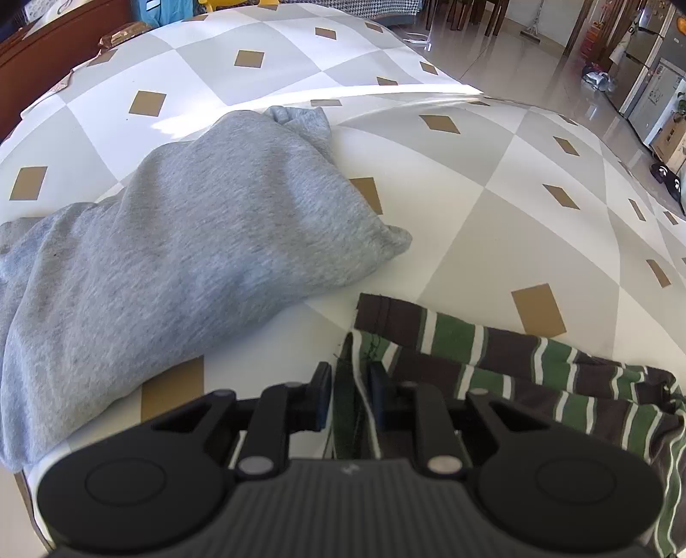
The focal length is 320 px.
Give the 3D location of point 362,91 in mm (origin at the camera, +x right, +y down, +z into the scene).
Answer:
(22, -343, 458)

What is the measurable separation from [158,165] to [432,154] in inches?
9.85

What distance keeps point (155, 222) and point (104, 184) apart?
8.24 inches

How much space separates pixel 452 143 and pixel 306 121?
160mm

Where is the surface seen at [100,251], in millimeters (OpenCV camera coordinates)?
(-141, -25, 140)

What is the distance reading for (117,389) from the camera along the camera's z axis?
127 millimetres

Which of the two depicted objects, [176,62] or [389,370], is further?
[176,62]

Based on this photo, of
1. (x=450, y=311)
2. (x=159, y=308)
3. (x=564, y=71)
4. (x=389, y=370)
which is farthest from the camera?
(x=564, y=71)

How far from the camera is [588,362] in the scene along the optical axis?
0.614ft

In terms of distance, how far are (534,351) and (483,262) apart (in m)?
0.077

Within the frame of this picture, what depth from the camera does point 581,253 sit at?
246 mm

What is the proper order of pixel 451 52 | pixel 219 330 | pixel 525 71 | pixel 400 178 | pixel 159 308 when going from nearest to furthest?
1. pixel 159 308
2. pixel 219 330
3. pixel 400 178
4. pixel 451 52
5. pixel 525 71

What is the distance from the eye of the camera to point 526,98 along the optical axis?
126.7 centimetres

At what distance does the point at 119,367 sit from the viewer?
123mm

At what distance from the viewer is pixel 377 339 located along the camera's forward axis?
17.7cm

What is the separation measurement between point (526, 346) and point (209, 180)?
0.754ft

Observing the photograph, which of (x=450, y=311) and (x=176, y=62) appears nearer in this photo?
(x=450, y=311)

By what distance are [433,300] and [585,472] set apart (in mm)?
163

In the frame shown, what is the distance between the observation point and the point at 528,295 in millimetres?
216

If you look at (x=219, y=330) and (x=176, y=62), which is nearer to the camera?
(x=219, y=330)

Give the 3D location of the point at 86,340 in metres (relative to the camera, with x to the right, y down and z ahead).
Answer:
(-0.135, 0.023, 0.121)

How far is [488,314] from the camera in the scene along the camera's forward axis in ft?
0.672

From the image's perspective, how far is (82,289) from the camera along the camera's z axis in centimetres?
14.0
